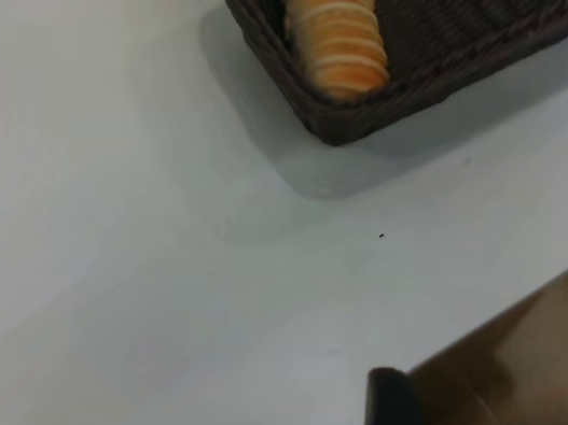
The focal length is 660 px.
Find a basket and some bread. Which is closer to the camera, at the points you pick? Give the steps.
Basket: pixel (434, 45), depth ≈ 51.5 cm
Bread: pixel (334, 32), depth ≈ 44.8 cm
Depths: 44.8 < 51.5
Answer: bread
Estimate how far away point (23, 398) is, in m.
0.43
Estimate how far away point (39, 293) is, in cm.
45.4
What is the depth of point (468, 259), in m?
0.45
